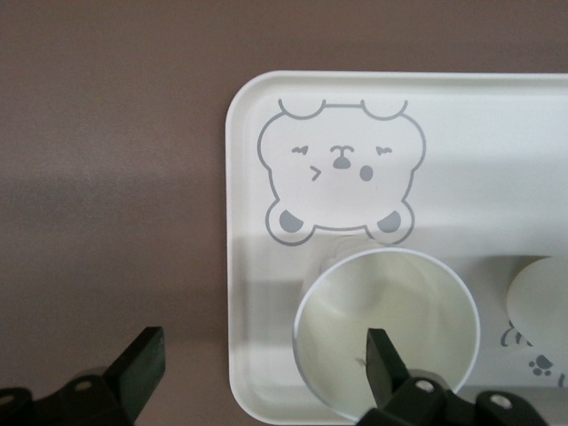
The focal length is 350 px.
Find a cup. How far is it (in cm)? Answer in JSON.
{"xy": [355, 301], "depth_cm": 22.2}
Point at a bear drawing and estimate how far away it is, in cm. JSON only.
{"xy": [341, 169], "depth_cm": 21.3}
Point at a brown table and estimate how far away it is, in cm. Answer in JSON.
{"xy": [106, 177], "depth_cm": 21.7}
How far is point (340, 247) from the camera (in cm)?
20.3
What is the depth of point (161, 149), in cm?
21.5
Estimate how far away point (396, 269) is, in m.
0.219
